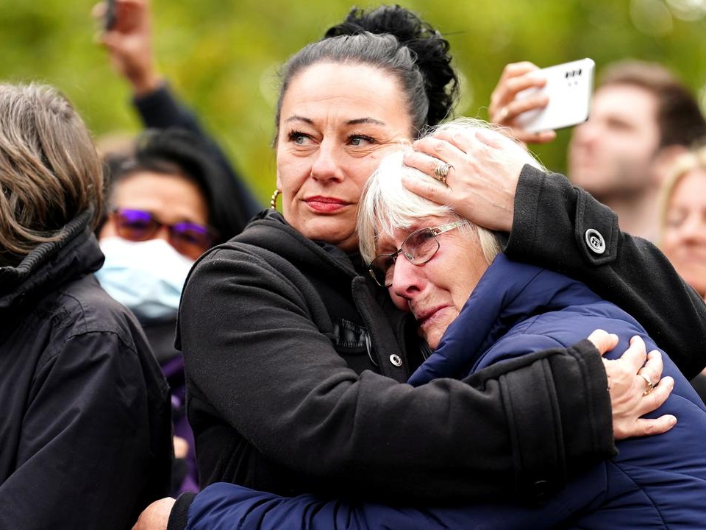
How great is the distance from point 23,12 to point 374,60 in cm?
448

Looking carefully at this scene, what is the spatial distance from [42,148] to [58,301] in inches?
16.8

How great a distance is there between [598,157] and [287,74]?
3023 mm

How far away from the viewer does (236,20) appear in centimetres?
831

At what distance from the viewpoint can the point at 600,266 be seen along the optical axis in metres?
2.59

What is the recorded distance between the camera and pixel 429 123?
3349 millimetres

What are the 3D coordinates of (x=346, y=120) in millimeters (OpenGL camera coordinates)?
(-19, 401, -3040)

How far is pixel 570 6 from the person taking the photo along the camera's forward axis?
10.5m

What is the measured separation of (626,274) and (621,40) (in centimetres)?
851

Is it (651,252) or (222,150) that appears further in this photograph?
(222,150)

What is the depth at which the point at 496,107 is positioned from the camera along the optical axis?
364 centimetres

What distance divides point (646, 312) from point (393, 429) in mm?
758

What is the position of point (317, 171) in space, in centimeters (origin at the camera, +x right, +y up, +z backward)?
(-10, 26, -302)

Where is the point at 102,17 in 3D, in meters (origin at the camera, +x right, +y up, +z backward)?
(-1.21, 1.19, -5.31)

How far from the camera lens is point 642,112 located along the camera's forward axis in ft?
19.4

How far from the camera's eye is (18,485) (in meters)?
2.64

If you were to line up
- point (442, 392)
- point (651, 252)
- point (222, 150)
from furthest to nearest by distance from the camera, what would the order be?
point (222, 150) > point (651, 252) > point (442, 392)

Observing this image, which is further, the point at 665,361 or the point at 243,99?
the point at 243,99

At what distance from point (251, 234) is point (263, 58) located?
5264mm

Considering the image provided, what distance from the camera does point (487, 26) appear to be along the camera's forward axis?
882 cm

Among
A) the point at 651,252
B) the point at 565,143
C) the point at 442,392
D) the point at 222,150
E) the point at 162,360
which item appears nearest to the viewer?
the point at 442,392

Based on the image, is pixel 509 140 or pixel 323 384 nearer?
pixel 323 384

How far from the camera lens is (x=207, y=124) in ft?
26.0
